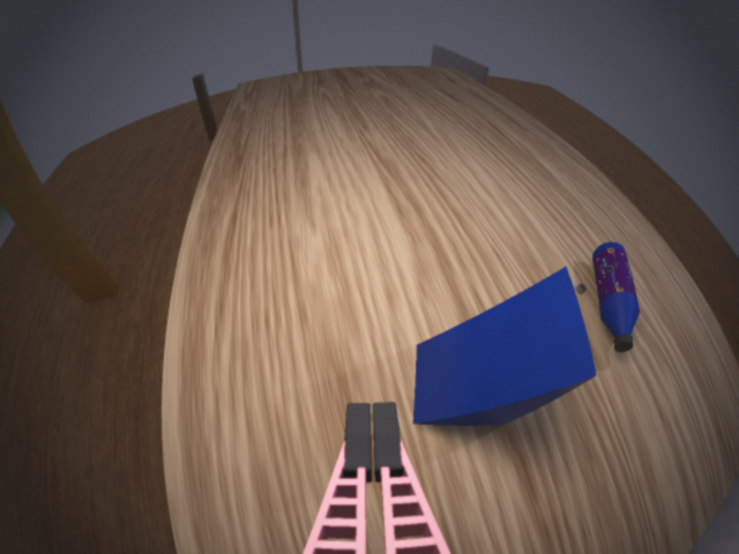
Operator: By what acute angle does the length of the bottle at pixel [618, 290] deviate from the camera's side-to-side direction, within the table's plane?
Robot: about 69 degrees
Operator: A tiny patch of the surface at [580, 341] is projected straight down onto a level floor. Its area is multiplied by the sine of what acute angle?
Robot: about 33 degrees
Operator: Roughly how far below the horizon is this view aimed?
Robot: about 53 degrees
